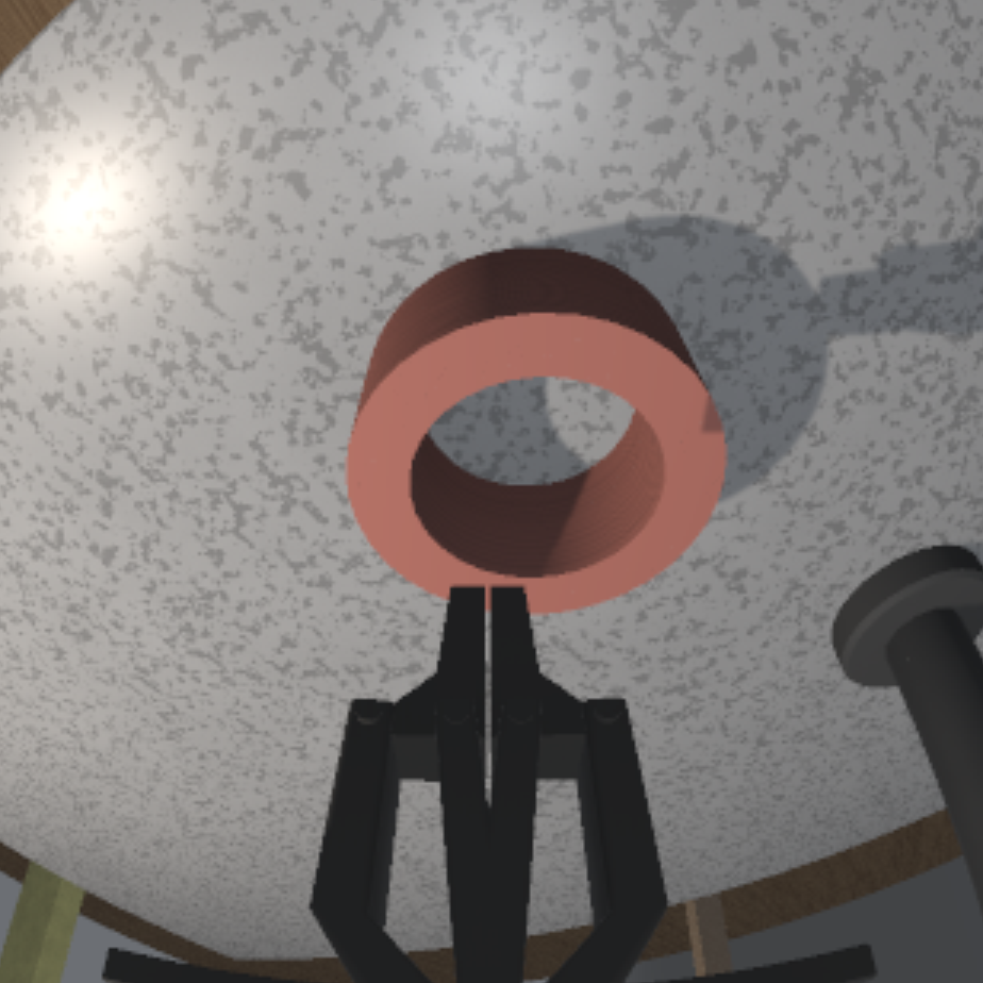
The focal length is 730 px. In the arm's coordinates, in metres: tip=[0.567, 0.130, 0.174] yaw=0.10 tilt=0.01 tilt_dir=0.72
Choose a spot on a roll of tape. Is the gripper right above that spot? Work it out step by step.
Roll of tape: at (553, 521)
Spot straight below the gripper: (484, 356)
Offset right in the picture ≈ 0.024 m
Offset up in the picture ≈ -0.055 m
Picture right, in the arm's axes = (cos(yaw), sin(yaw)) = (cos(0.10), sin(0.10)) = (0.995, 0.100)
Picture up, in the arm's axes = (-sin(yaw), cos(yaw)) = (-0.100, 0.995)
Move = offset right * picture right + offset up * picture up = 0.024 * (0.995, 0.100) + (-0.055) * (-0.100, 0.995) = (0.029, -0.052) m
Target = tip + move = (0.567, 0.130) + (0.029, -0.052) = (0.596, 0.078) m
Distance to move = sqrt(0.029^2 + (-0.052)^2) = 0.060 m
Lined up (within 0.02 m)? 0.060 >= 0.02, so no
